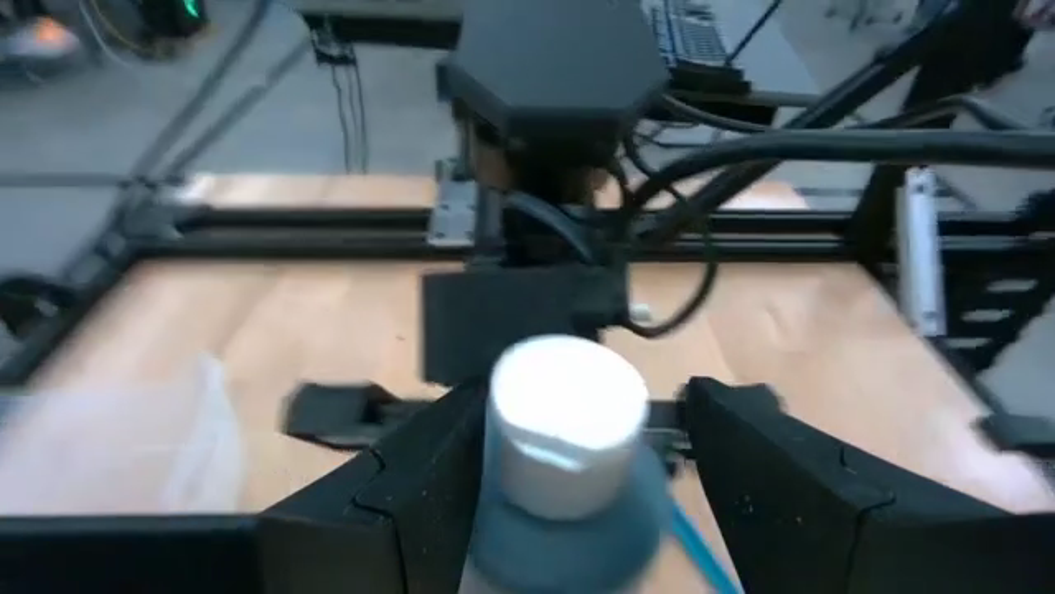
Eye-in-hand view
With the gripper opened to 0.04 metres, will the white cap fit between the fingers? (yes/no) Answer: Yes
